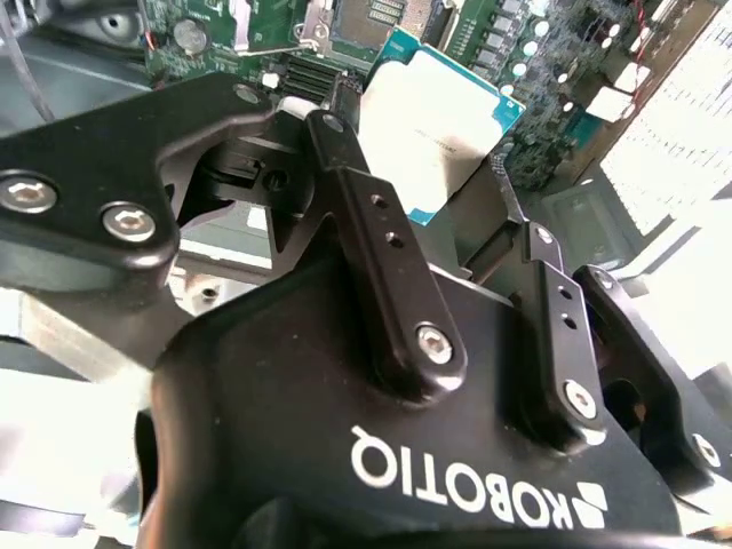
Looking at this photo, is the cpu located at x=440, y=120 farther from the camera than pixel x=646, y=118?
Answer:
No
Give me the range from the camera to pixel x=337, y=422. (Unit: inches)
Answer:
2.1 in
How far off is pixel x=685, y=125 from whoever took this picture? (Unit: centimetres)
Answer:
24.3 cm
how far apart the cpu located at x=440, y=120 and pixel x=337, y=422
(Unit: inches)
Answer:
3.9 in
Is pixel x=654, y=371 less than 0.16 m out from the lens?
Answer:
Yes
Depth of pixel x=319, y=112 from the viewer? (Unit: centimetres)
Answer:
10.2 cm
